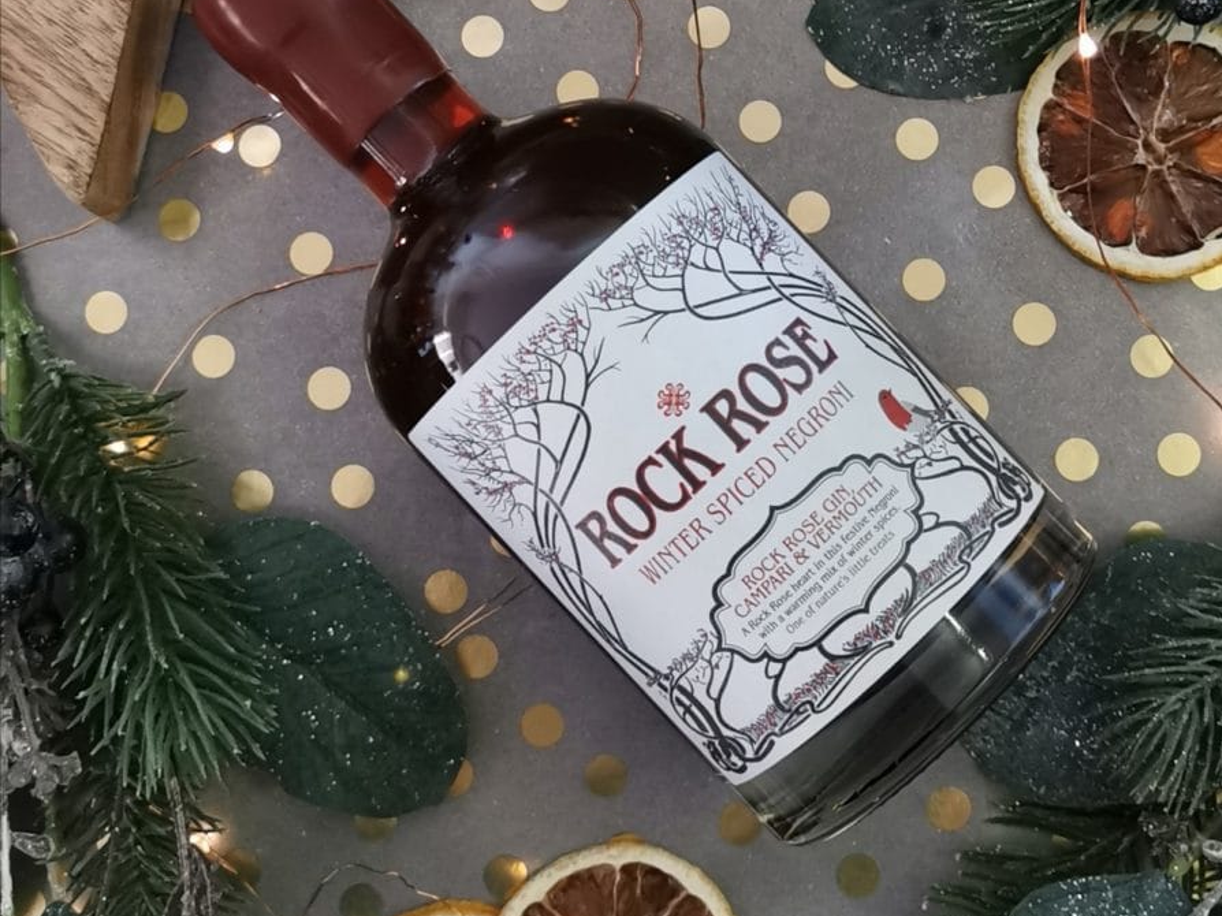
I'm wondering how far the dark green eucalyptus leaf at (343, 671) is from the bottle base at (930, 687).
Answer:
125 millimeters
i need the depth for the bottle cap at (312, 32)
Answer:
349 millimeters
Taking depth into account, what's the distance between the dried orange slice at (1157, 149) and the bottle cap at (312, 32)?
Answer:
183 millimeters
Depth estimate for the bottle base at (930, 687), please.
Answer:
375 millimeters
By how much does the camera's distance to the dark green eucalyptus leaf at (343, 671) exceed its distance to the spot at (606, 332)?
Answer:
64 millimeters
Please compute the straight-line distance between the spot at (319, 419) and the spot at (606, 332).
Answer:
111 millimeters
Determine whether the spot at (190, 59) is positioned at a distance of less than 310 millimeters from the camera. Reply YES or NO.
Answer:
NO
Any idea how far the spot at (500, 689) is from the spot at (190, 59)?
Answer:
157 millimeters
